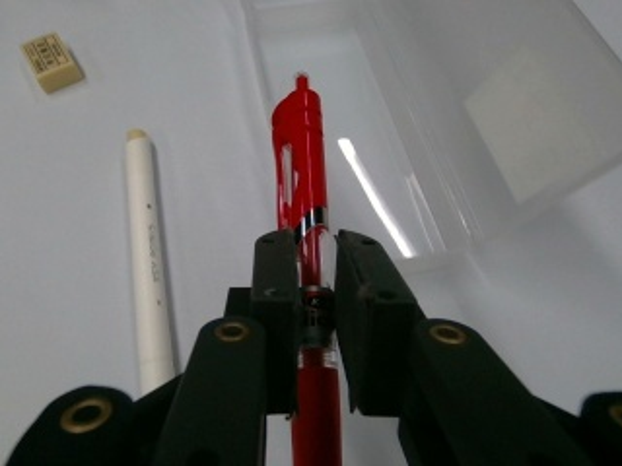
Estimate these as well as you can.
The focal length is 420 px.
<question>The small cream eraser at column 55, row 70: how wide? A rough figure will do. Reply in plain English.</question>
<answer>I'd put it at 23 millimeters.</answer>
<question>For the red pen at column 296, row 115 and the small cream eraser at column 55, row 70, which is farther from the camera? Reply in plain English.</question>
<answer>The small cream eraser is further away.</answer>
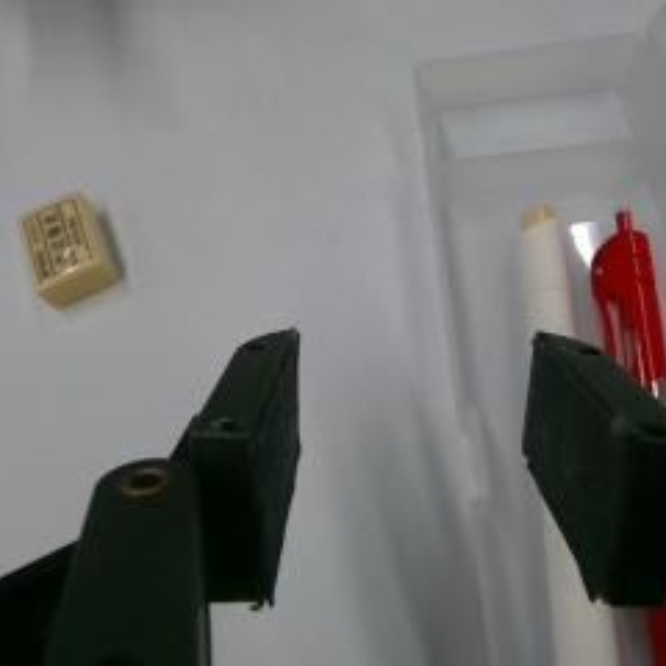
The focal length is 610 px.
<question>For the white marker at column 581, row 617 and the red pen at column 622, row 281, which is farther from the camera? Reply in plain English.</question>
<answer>The red pen is further away.</answer>
